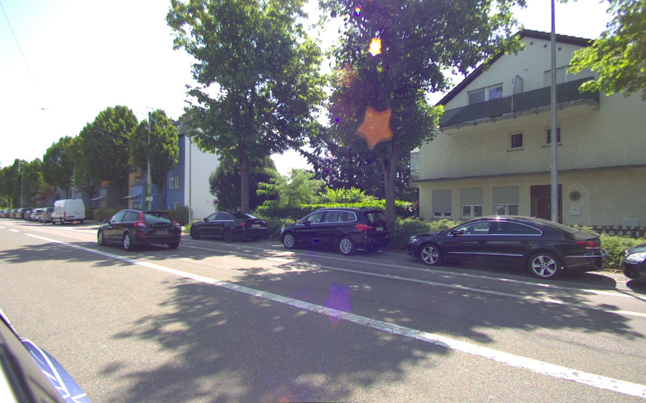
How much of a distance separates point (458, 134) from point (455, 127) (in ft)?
4.58

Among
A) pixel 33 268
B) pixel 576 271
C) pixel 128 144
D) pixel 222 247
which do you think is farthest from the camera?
pixel 128 144

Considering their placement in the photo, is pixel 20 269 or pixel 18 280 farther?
pixel 20 269

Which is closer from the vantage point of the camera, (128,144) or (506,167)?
(506,167)

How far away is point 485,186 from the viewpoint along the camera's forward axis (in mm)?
18270

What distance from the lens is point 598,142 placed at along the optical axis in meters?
14.7

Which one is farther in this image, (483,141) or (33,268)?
(483,141)

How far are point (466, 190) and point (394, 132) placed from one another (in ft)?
29.1

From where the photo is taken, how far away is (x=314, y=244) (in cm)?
1259

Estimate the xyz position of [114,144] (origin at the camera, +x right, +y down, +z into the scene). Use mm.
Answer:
(-22663, -6034, 37383)

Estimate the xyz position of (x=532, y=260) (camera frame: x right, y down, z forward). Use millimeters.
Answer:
(5122, 1406, 8033)

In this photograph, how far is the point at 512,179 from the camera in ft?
56.6

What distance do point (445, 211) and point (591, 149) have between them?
7452 millimetres

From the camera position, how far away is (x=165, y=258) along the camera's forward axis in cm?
959

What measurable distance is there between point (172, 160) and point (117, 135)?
35.6 feet

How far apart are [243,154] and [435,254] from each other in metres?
13.6

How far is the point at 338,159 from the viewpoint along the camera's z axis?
3683 cm

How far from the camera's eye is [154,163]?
3167 cm

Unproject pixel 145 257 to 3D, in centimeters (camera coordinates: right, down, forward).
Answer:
(-503, 162, 976)

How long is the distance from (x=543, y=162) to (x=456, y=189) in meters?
4.49

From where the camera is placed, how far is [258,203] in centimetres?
2601

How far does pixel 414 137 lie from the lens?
12667mm

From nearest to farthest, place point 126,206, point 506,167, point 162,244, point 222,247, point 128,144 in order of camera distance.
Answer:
point 162,244
point 222,247
point 506,167
point 128,144
point 126,206
